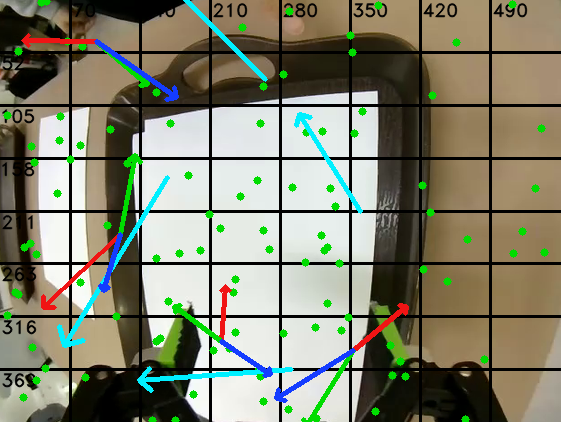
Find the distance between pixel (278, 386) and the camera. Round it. Approximately 24 centimetres.
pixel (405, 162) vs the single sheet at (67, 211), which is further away The single sheet at (67, 211).
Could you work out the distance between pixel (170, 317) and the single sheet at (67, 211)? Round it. Approximately 26 centimetres.
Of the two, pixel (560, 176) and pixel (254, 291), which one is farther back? Pixel (254, 291).
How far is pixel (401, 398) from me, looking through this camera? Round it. Approximately 7 centimetres.
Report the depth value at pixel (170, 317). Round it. Approximately 30 centimetres.
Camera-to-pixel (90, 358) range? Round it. Approximately 44 centimetres.
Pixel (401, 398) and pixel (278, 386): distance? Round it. Approximately 20 centimetres.
